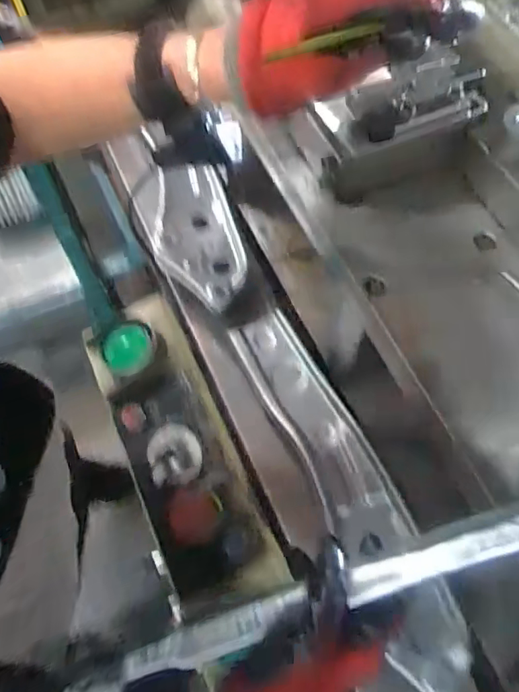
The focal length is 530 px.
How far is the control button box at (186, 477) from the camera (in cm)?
68.2
